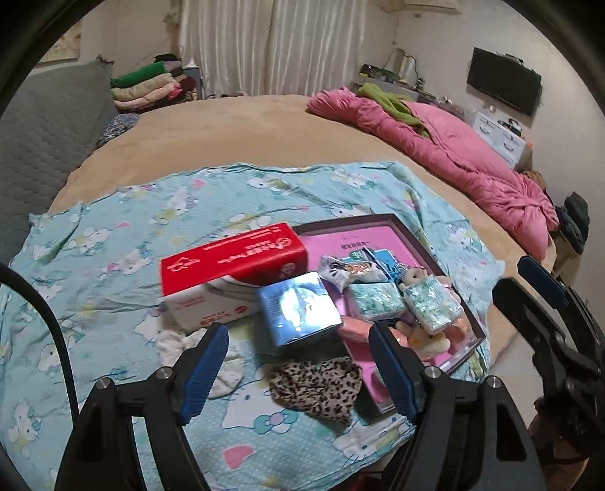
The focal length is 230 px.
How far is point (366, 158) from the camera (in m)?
0.703
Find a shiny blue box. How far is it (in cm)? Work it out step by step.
Location: (299, 308)
Opposite edges: (265, 319), (330, 297)
Size in the image = sqrt((330 - 265)^2 + (319 - 297)^2) = 69 px
Actual size ≈ 7.6 cm
Distance from the camera = focal length * actual size / size in the image = 230 * 7.6 / 69 = 25.3 cm
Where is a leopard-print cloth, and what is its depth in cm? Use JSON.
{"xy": [317, 389], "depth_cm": 23.3}
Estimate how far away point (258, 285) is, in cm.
26.6
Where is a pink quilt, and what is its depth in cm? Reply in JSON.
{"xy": [454, 151], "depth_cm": 70.3}
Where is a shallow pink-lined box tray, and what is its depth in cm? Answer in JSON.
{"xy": [409, 237], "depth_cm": 41.3}
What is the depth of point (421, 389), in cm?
6.5
